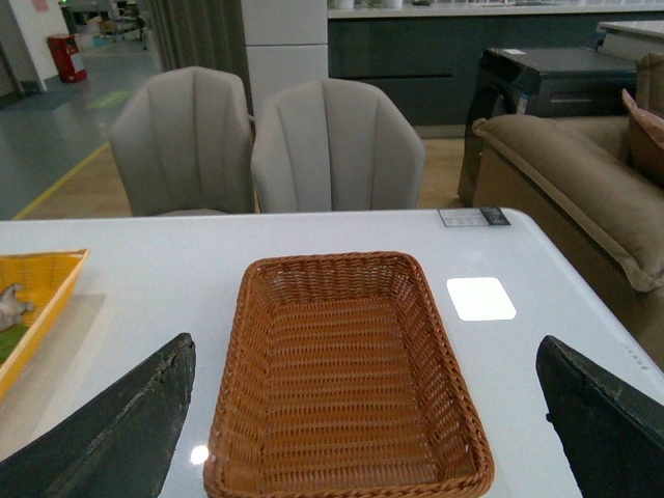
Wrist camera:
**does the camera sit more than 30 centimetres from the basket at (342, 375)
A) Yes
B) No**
A)

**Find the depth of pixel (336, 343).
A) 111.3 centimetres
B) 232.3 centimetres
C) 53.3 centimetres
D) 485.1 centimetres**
C)

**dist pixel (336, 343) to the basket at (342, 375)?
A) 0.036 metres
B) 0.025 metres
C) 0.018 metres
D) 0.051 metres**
D)

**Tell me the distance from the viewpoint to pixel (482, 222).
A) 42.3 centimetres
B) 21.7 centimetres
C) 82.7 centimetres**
C)

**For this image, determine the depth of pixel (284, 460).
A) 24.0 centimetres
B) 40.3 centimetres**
B)

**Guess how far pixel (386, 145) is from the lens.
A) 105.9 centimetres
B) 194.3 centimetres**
A)

